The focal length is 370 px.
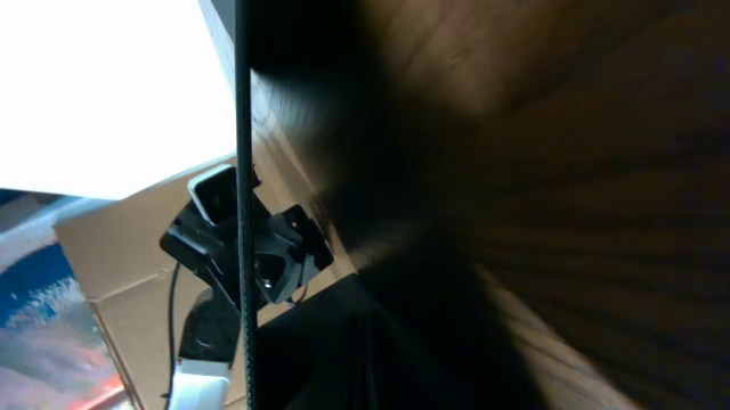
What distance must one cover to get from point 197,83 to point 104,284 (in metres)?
0.670

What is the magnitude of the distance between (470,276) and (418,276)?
0.142 ft

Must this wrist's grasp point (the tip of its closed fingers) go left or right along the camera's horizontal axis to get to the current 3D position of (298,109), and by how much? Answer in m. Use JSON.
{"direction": "left", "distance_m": 0.029}

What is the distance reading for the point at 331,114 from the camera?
0.416ft

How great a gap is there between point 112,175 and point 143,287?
13.45 inches

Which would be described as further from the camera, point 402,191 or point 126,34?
point 126,34

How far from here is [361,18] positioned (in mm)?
74

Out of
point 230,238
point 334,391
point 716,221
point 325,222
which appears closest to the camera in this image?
point 716,221

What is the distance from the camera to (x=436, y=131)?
0.228ft

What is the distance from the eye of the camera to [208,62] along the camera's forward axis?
1.592ft

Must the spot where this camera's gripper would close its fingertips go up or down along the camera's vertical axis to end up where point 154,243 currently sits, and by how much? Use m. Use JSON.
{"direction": "down", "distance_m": 0.067}

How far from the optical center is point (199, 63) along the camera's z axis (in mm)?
476

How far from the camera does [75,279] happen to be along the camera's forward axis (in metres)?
0.902

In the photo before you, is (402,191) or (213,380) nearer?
(402,191)

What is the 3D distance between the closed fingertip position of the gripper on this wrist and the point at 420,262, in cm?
3.5

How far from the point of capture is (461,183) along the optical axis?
71mm

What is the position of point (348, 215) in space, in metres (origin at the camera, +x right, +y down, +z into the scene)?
(-0.007, 0.006, 0.191)

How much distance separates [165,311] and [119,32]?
2.585ft

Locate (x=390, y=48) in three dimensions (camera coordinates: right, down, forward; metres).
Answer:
(0.005, -0.029, 0.070)

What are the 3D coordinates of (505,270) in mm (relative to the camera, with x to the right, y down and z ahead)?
(28, 13, 71)

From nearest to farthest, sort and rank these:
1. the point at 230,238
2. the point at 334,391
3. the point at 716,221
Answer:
the point at 716,221
the point at 334,391
the point at 230,238

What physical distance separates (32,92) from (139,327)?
2.440 ft

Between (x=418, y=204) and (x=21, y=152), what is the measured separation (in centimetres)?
57.4

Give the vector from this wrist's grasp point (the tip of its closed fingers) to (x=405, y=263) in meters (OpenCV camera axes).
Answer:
(0.016, -0.013, 0.041)

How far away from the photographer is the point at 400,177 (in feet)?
0.320

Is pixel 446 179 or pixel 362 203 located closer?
pixel 446 179

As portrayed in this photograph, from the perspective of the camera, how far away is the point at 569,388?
73mm
